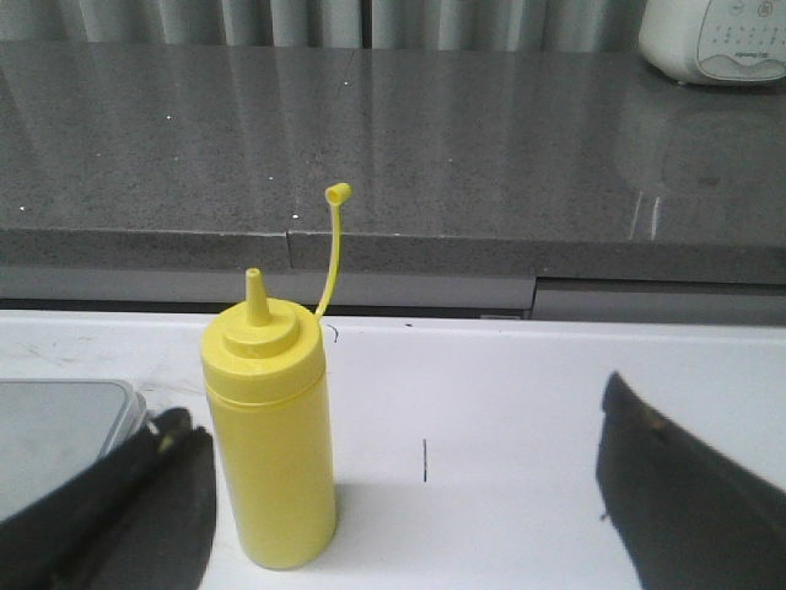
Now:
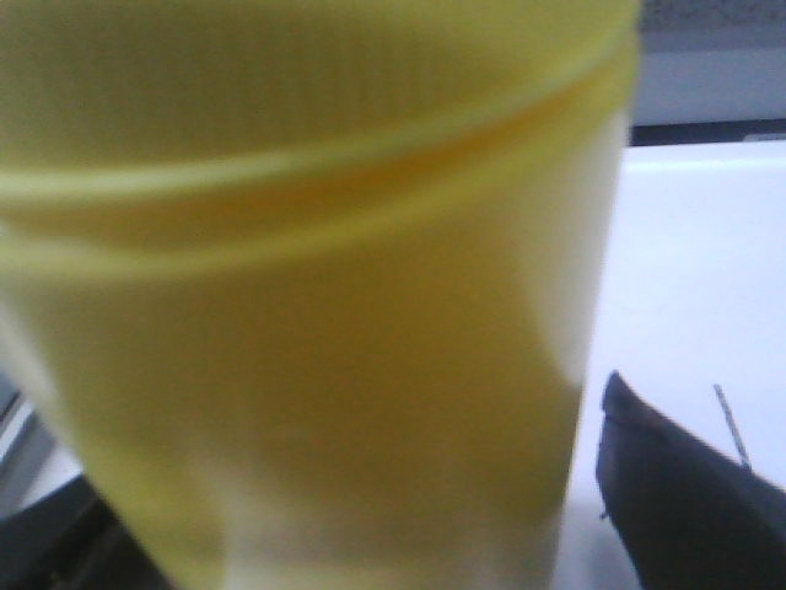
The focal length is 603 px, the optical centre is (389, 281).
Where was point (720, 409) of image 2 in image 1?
[422, 450]
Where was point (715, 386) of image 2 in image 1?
[424, 440]
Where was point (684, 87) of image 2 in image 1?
[448, 291]
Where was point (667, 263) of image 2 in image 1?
[423, 383]
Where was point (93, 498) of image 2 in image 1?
on the gripper
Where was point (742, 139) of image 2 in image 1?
[480, 315]
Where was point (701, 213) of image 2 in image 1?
[446, 357]
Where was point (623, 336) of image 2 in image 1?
[394, 418]
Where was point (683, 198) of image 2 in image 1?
[440, 349]
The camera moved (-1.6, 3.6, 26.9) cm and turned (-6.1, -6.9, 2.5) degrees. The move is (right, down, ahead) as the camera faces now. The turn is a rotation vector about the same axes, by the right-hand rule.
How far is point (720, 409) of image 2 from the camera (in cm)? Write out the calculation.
Same point in image 1: (422, 450)
Lens distortion: small
Without the rotation = (422, 450) rotated by (6.1, 6.9, -2.5) degrees = (500, 381)
Parallax in x = 500 - 720 = -220 px
Pixels from centre = 500 - 389 = 111 px
Depth = (focal length * move right - pixels from centre * move ahead) / parallax = (603 * (-1.6) - 111 * 26.9) / (-220) = (-964.8 - 2985.9) / (-220) = -3950.7 / (-220) = 18.0 cm
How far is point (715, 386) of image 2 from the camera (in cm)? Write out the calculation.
Same point in image 1: (424, 440)
Lens distortion: small
Without the rotation = (424, 440) rotated by (6.1, 6.9, -2.5) degrees = (502, 372)
Parallax in x = 502 - 715 = -213 px
Pixels from centre = 502 - 389 = 113 px
Depth = (focal length * move right - pixels from centre * move ahead) / parallax = (603 * (-1.6) - 113 * 26.9) / (-213) = (-964.8 - 3039.7) / (-213) = -4004.5 / (-213) = 18.8 cm
